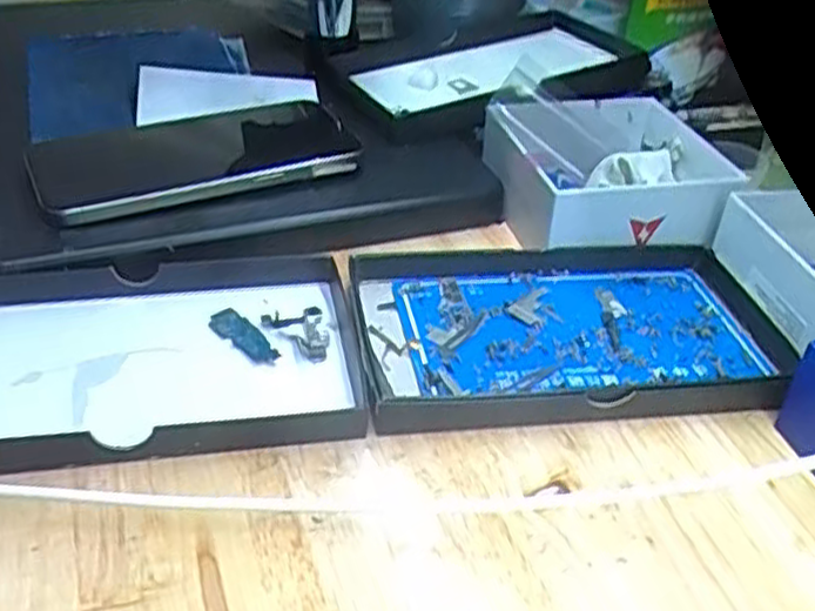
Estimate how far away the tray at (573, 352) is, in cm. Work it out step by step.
Edge pixels: (362, 360), (781, 332)
Actual size ≈ 17.9 cm
Size in pixels = √((781 - 362)² + (360 - 332)²) = 420 px
Focal length ≈ 850 px
Depth = focal length × actual size / size in pixels = 850 × 17.9 / 420 = 36.2 cm
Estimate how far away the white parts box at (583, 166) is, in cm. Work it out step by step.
Edge pixels: (496, 176), (744, 171)
Actual size ≈ 12.8 cm
Size in pixels = √((744 - 496)² + (176 - 171)²) = 248 px
Depth = focal length × actual size / size in pixels = 850 × 12.8 / 248 = 43.9 cm
